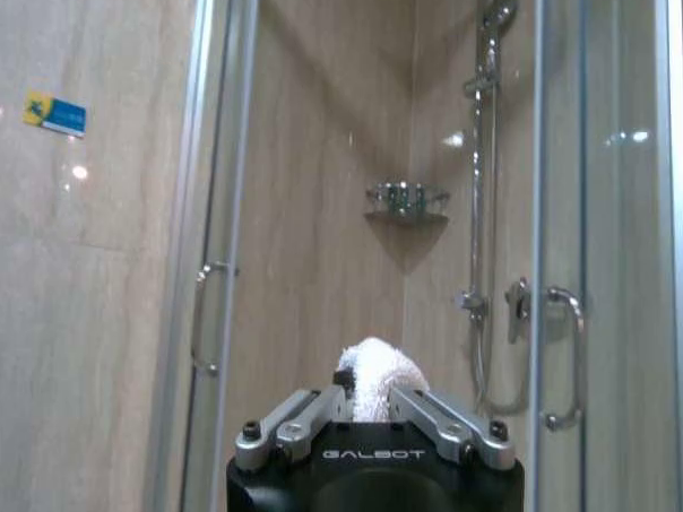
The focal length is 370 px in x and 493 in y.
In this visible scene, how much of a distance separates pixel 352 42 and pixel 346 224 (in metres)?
0.530

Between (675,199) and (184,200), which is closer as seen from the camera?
(675,199)

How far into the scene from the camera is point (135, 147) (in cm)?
101.4

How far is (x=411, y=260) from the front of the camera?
1449 mm

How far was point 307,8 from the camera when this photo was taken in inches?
51.96

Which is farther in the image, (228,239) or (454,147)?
(454,147)

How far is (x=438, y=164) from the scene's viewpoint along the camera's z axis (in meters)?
1.387

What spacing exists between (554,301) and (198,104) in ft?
3.231

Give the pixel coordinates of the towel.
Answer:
[375, 374]

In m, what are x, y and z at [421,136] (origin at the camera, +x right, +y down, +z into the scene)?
(0.322, -0.361, 1.479)

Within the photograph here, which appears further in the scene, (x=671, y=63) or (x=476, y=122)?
(x=476, y=122)

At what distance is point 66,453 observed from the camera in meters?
0.894

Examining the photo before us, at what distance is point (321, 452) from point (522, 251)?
1.053 m

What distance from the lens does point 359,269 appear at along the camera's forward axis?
1.364m

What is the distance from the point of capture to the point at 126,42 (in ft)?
3.352

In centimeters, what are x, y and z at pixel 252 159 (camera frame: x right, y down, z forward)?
(-27.6, -22.6, 115.8)

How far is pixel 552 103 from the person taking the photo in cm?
57.6

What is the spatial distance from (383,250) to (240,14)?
84.4 cm
